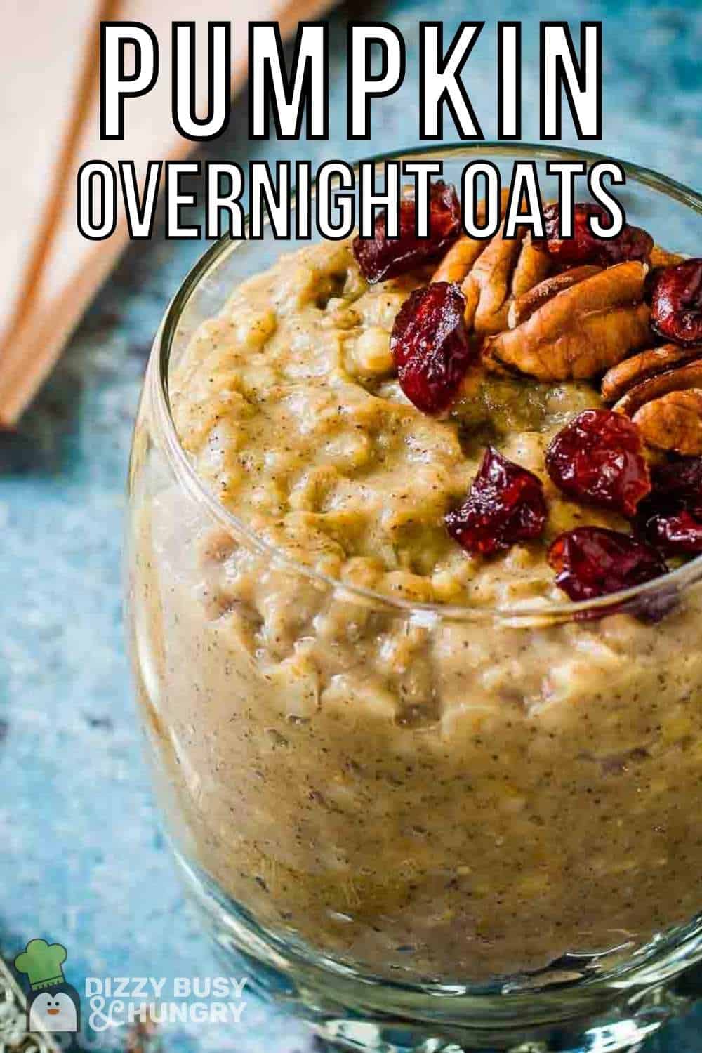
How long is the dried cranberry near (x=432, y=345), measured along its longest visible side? 2 cm
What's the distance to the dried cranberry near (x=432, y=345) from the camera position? 34 cm
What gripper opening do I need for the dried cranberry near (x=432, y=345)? 1 cm
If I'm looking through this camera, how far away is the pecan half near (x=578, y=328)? 34 cm
